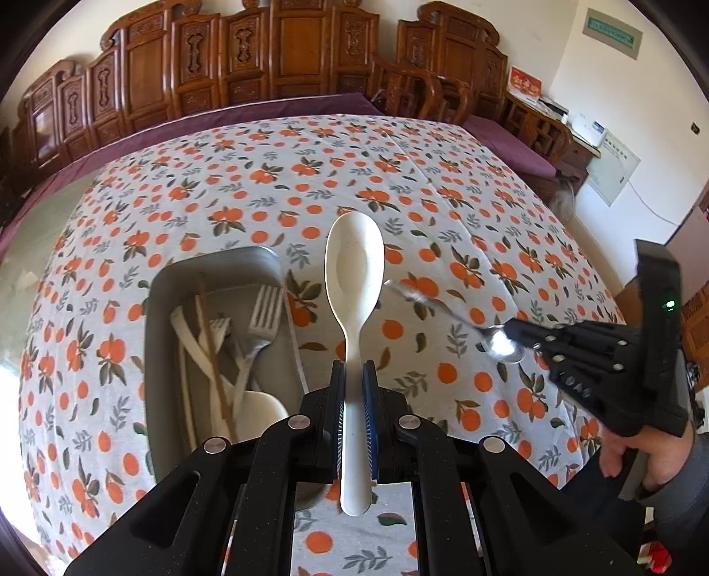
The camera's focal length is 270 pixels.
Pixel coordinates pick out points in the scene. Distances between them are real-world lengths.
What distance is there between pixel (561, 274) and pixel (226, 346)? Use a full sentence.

The 3D distance between pixel (561, 274) and pixel (226, 346) comes to 18.7 inches.

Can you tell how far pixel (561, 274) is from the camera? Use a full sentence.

In this image, the depth of pixel (561, 274) is roughly 13.7 inches.

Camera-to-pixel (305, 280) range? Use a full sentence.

From where the picture was taken, pixel (305, 280) is about 10.9 inches away.

